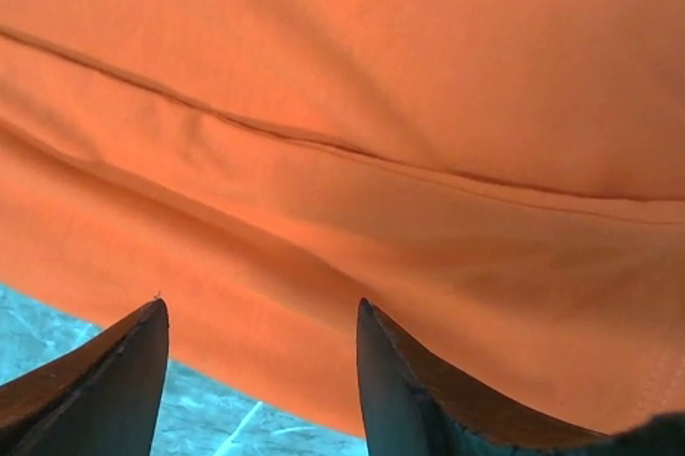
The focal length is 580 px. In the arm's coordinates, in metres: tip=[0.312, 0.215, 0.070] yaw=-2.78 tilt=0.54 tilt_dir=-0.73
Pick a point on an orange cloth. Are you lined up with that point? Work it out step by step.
Orange cloth: pixel (452, 109)
Where the gripper would land: (310, 236)
Gap right in the picture ≈ 0.043 m
Gap up in the picture ≈ 0.045 m
Picture right, in the arm's axes = (cos(yaw), sin(yaw)) = (cos(-2.78), sin(-2.78)) = (-0.935, -0.354)
Picture up, in the arm's axes = (-sin(yaw), cos(yaw)) = (0.354, -0.935)
Move = gap right × picture right + gap up × picture up = 0.043 × (-0.935, -0.354) + 0.045 × (0.354, -0.935) = (-0.024, -0.057) m
Target = tip + move = (0.312, 0.215) + (-0.024, -0.057) = (0.288, 0.158) m
Distance to move = √((-0.024)² + (-0.057)²) = 0.062 m
Lined up (within 0.02 m)? 0.062 ≥ 0.02, so no
